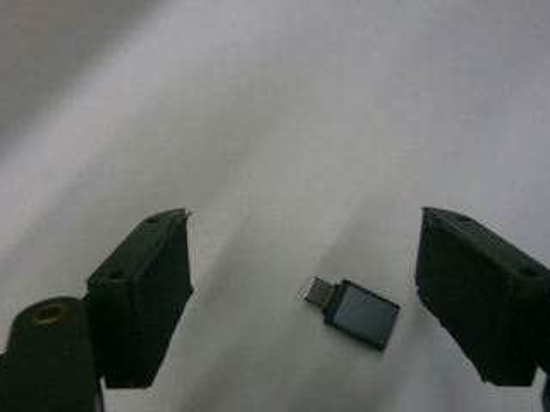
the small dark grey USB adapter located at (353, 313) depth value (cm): 11
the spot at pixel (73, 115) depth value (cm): 14
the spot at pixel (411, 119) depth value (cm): 14
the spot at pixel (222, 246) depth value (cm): 12
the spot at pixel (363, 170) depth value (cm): 13
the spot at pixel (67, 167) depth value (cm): 13
